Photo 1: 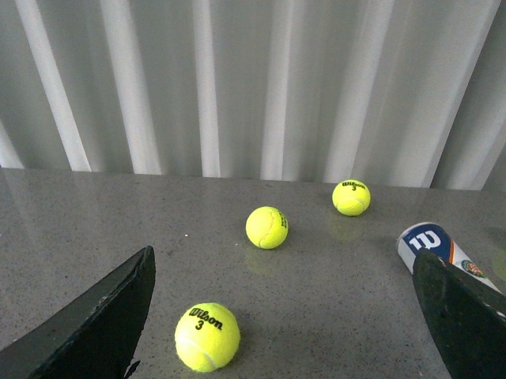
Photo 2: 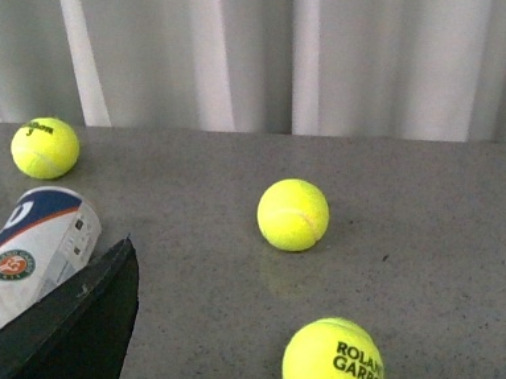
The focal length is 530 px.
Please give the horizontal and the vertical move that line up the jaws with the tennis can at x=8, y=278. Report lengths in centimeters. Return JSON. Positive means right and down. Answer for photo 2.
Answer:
{"right_cm": -22.2, "down_cm": 20.3}
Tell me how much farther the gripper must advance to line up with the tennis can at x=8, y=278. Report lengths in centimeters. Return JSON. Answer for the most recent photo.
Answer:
{"answer_cm": 19.8}
